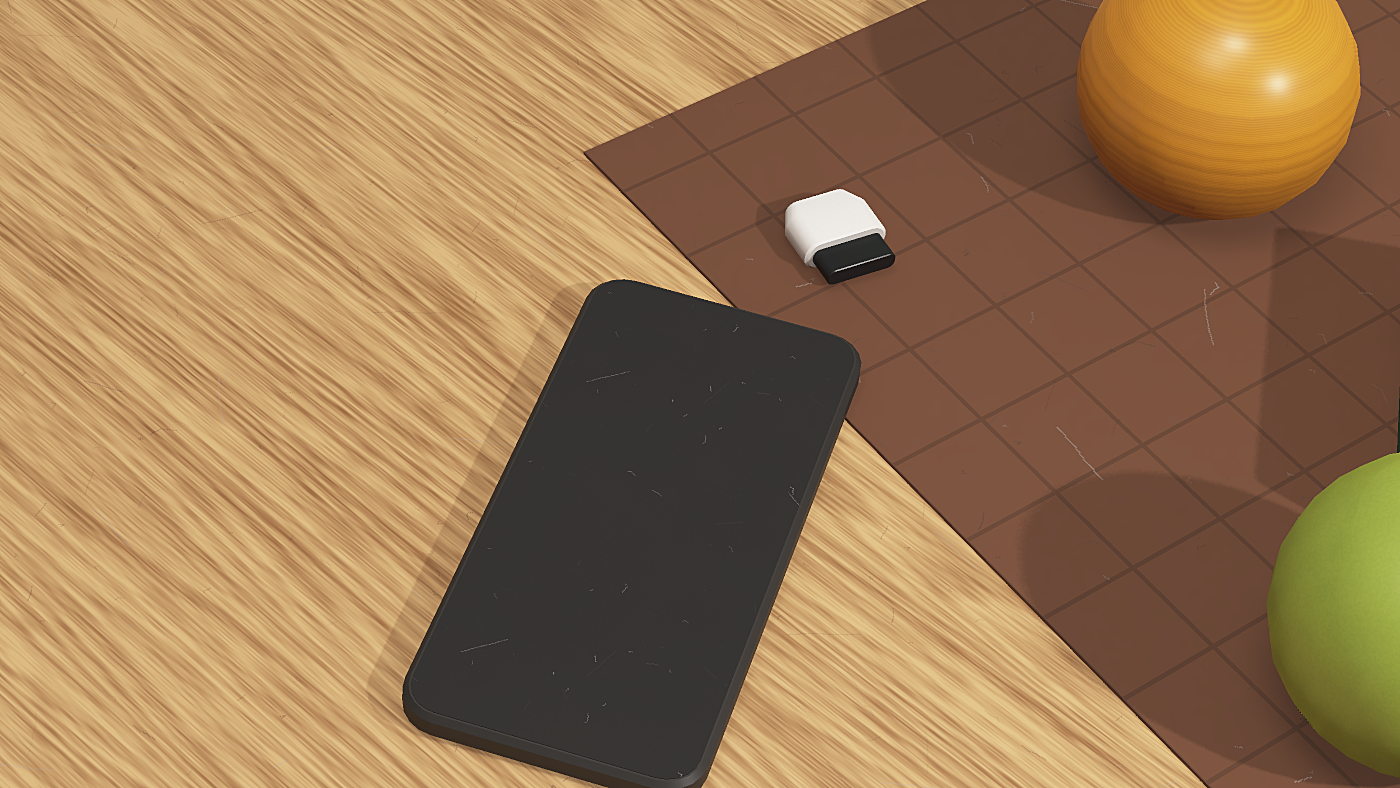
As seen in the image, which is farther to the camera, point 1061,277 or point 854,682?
point 1061,277

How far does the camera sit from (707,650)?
2.604 feet

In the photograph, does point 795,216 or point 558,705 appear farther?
point 795,216

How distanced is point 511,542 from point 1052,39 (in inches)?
10.38

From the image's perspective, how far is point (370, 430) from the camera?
847 mm

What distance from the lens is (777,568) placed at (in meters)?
0.813

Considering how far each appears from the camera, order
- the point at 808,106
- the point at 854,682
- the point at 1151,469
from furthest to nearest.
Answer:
the point at 808,106
the point at 1151,469
the point at 854,682

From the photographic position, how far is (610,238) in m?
0.902

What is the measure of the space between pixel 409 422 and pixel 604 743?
121 millimetres

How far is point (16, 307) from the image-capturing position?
34.19 inches

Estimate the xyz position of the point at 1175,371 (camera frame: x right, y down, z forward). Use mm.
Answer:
(130, -6, 881)

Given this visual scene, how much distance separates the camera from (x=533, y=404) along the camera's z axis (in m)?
0.858

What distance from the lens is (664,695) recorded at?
783 mm

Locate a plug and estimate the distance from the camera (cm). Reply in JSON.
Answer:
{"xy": [838, 236], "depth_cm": 89.4}

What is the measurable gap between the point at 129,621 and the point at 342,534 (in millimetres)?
59

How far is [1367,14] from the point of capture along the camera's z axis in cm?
99.0

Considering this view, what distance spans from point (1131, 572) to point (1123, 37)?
0.503 ft

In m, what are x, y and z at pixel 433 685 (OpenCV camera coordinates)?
(-0.064, 0.070, 0.780)
